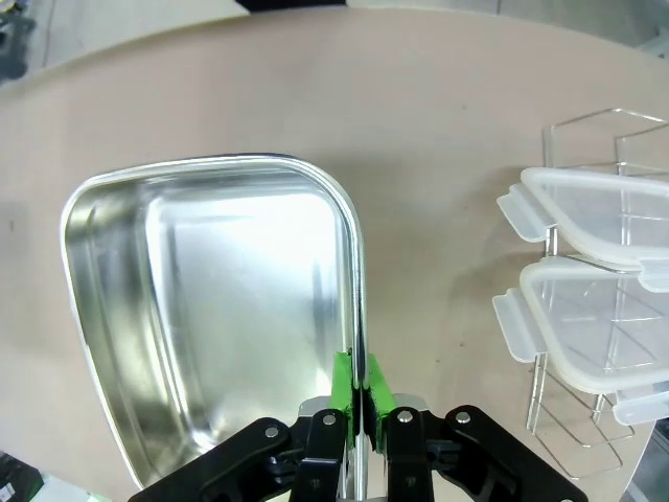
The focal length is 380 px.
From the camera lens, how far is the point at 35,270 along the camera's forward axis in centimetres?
35.5

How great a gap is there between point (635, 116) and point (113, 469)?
74.6 cm

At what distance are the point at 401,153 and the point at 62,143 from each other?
0.358 m

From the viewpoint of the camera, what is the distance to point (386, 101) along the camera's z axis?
0.297 m

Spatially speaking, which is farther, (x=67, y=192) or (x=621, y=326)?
(x=67, y=192)

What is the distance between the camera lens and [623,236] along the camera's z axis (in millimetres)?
294

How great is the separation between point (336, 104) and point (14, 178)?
39.9 cm

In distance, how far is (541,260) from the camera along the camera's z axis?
11.63 inches

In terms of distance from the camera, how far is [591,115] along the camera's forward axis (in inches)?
11.02

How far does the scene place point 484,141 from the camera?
0.295 metres

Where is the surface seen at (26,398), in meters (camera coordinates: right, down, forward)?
(-0.450, 0.201, 0.395)

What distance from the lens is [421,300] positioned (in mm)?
323

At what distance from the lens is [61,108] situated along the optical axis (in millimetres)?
320

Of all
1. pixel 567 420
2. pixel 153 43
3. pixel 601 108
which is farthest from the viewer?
pixel 567 420

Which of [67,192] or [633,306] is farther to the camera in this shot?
[67,192]

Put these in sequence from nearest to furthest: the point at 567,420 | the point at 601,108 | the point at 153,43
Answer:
1. the point at 601,108
2. the point at 153,43
3. the point at 567,420

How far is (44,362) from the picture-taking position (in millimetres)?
377

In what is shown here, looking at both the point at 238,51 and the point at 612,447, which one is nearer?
the point at 238,51

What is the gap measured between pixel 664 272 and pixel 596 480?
1.229 ft

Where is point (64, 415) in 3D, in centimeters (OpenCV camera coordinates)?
(-36.6, 20.9, 39.0)

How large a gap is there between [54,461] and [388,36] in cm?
71.1

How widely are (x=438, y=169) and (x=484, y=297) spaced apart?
0.118 metres

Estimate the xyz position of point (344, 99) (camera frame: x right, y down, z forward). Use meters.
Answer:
(0.008, -0.135, 0.300)
